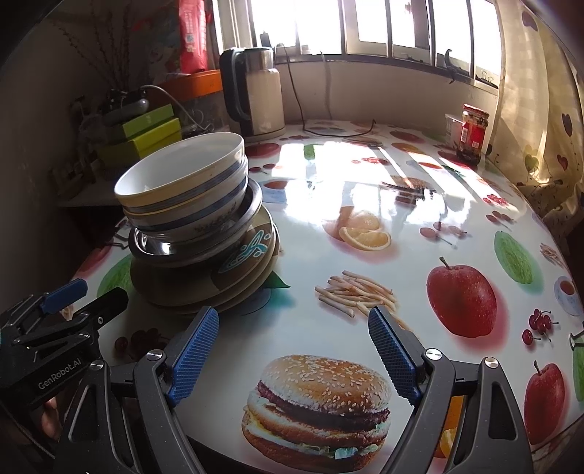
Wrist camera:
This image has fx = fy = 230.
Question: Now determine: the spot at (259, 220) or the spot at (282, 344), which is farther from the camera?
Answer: The spot at (259, 220)

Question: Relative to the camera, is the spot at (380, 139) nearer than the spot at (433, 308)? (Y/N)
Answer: N

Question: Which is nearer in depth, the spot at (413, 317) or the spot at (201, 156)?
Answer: The spot at (413, 317)

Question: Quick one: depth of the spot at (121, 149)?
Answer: 0.405 m

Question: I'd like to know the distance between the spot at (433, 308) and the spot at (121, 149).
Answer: 0.675 m

